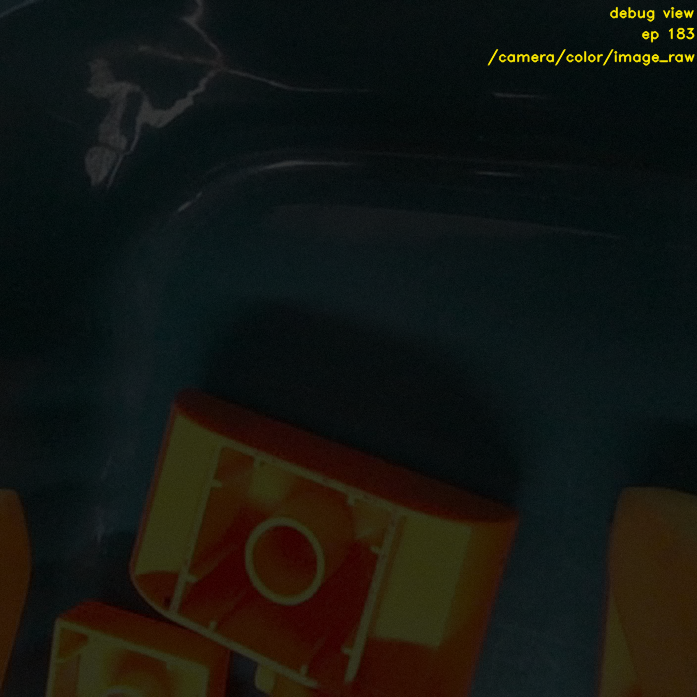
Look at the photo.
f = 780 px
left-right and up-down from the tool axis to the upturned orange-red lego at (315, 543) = Left 0.0 centimetres and down 2.2 centimetres.
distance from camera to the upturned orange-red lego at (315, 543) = 11.9 centimetres.
